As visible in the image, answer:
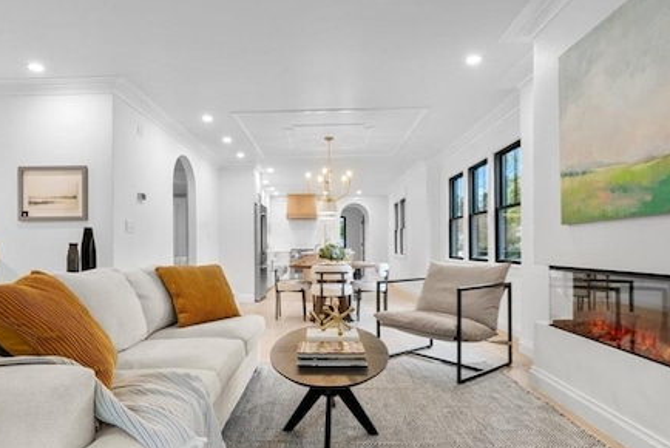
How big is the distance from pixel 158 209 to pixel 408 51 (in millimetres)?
3301

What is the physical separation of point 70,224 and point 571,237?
13.5 ft

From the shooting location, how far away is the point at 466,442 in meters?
2.41

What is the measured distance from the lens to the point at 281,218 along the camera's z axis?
13.8 metres

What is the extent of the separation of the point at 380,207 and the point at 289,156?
6.66 metres

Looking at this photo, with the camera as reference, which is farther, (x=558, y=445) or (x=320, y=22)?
(x=320, y=22)

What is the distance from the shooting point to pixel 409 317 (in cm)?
377

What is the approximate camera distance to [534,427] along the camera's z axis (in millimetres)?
2633

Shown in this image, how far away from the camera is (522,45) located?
12.3 feet

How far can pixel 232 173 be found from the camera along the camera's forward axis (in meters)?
8.53

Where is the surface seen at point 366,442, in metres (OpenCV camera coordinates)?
(0.16, 1.12, 2.36)

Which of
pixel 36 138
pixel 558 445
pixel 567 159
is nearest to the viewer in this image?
pixel 558 445

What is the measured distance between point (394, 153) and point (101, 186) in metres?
4.93

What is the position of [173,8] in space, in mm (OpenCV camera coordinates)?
(-1047, -1385, 2974)

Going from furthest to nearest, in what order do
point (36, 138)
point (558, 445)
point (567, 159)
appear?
point (36, 138)
point (567, 159)
point (558, 445)

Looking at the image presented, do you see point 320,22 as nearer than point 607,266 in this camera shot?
No

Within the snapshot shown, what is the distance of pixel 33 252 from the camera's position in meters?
4.17

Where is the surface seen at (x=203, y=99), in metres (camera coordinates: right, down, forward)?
(-1.39, -1.29, 4.80)

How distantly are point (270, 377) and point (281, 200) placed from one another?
10498mm

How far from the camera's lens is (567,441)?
2.46 meters

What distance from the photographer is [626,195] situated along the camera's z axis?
237cm

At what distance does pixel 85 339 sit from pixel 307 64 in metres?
2.97

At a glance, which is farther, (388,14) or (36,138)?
(36,138)
